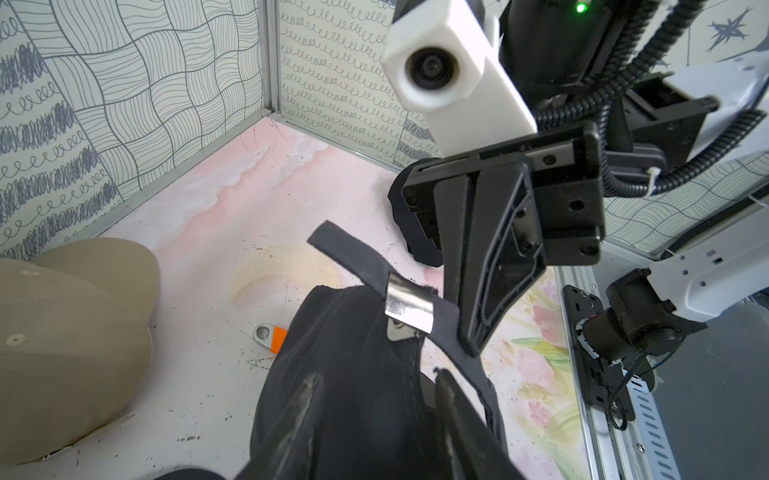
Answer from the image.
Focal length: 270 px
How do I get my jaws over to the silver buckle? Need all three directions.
1 centimetre right / 2 centimetres up / 1 centimetre forward

